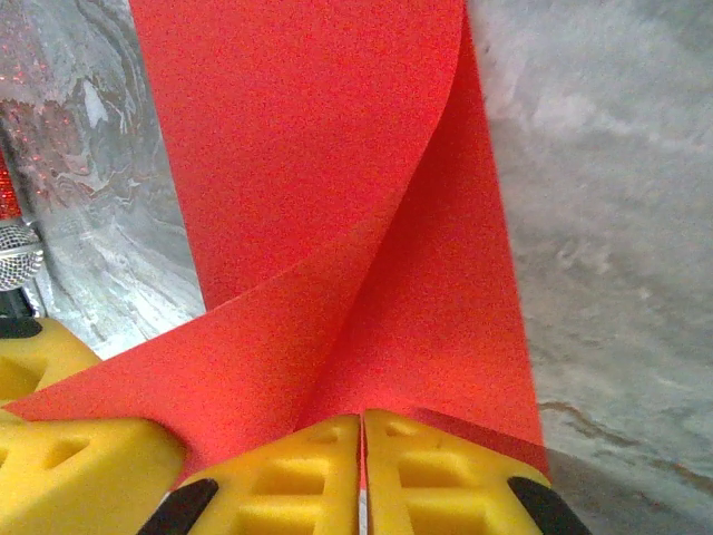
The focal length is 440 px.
* **3D dist the surface at (457,319) to the surface at (210,58) (meters):** 0.092
* **more distant of the surface at (242,36) / the surface at (573,22):** surface at (242,36)
* **the surface at (210,58) distance from viewpoint (meters):** 0.113
